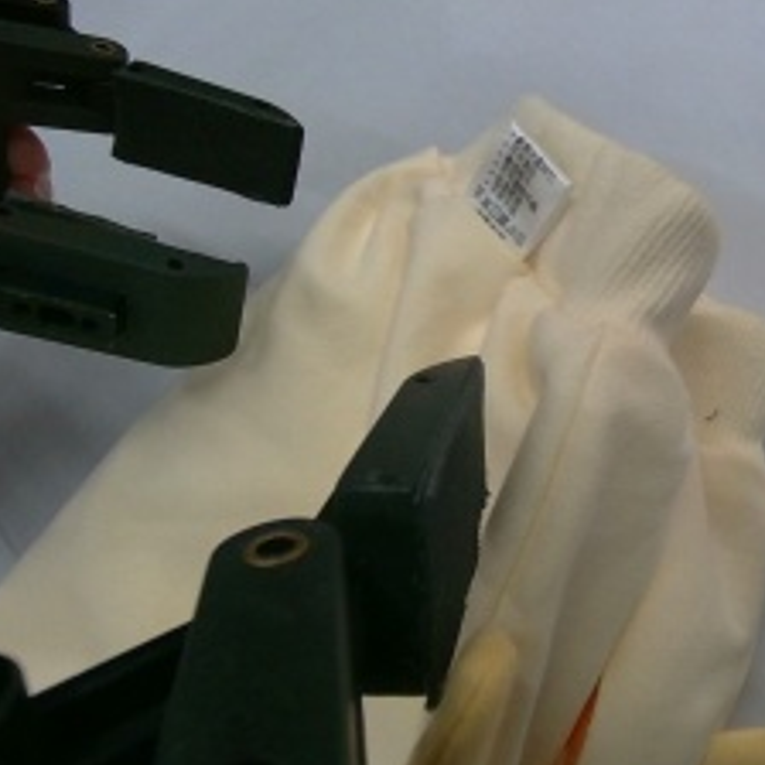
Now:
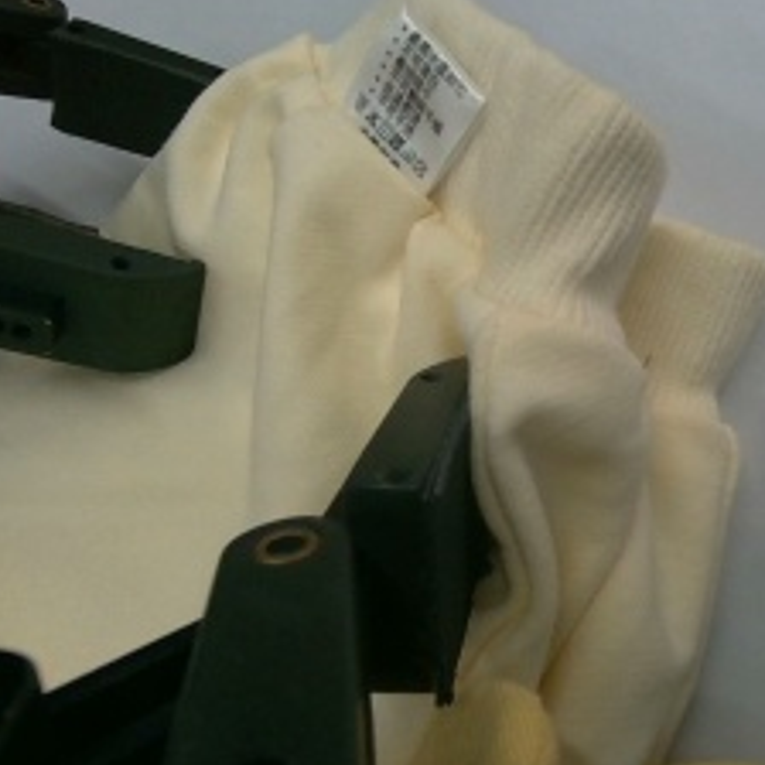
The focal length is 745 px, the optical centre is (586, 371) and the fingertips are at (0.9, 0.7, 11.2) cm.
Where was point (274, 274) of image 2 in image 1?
[399, 318]
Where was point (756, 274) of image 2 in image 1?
out of view
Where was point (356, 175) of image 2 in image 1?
[470, 244]
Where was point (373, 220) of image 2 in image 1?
[479, 276]
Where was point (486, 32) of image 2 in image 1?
[585, 140]
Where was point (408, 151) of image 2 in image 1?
[511, 226]
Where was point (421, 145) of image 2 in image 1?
[521, 221]
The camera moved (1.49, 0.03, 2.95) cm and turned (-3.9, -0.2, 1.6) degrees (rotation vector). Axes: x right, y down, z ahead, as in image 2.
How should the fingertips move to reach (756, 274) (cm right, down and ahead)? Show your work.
In image 1: out of view, so can't triangulate
Estimated depth ≈ 10.9 cm
Right of the camera = (x − centre x) × depth ÷ focal length = (756 − 586) × 10.9 ÷ 745 = 2.5 cm
Down from the camera = (y − centre y) × depth ÷ focal length = (274 − 371) × 10.9 ÷ 745 = -1.4 cm
Offset = (right, down, depth) − fingertips = (2.5, -1.4, 10.9) − (0.9, 0.7, 11.2) = (1.6, -2.1, -0.3) cm
Would closing now pinch that exact spot? no
